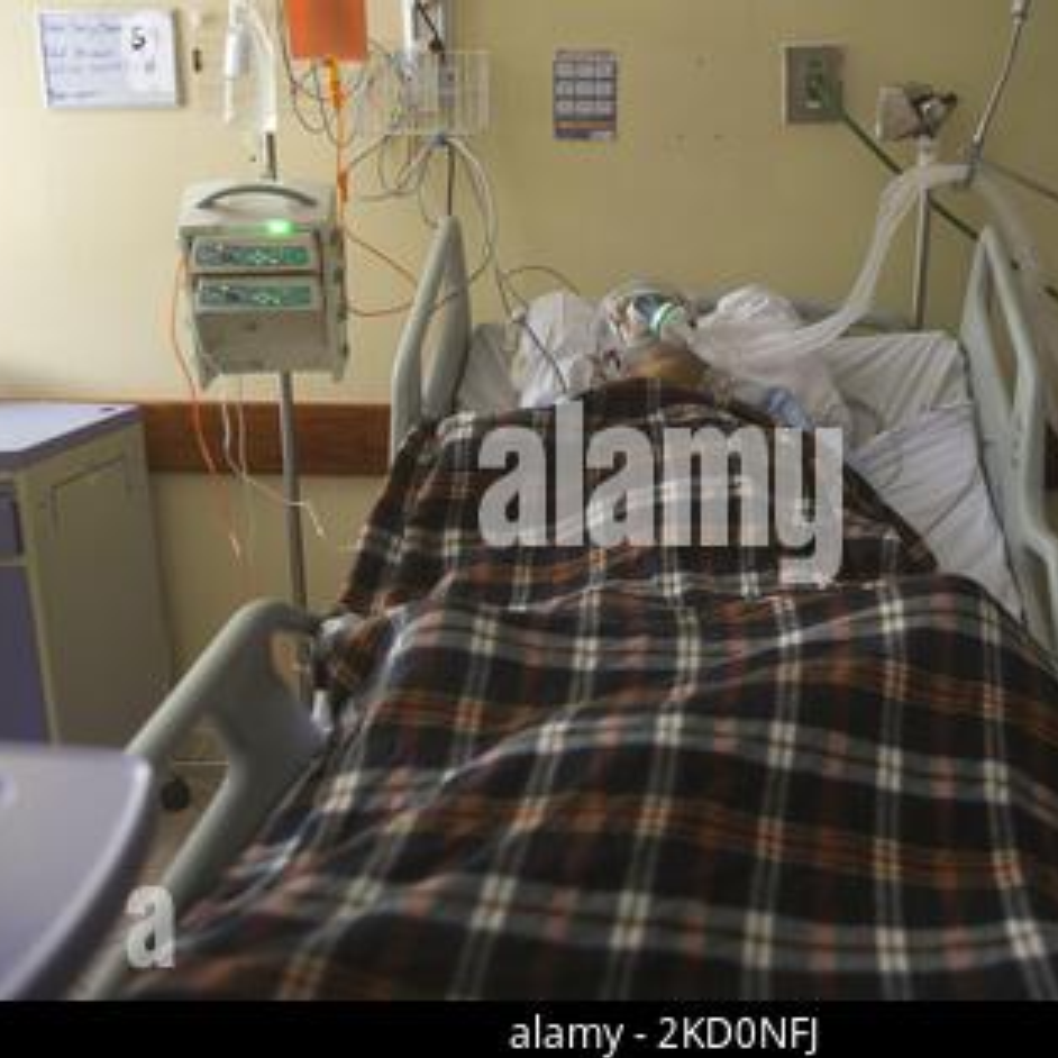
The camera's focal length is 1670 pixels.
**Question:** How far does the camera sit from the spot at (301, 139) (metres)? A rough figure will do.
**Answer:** 2.97 m

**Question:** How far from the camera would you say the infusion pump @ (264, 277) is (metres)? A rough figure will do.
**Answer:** 2.58 m

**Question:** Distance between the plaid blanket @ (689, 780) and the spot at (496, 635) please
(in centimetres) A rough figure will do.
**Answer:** 31 cm

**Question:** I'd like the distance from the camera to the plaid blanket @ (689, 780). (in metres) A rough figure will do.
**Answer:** 1.68 m

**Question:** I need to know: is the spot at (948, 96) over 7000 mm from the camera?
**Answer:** no

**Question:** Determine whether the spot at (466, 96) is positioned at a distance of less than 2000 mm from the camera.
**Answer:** no

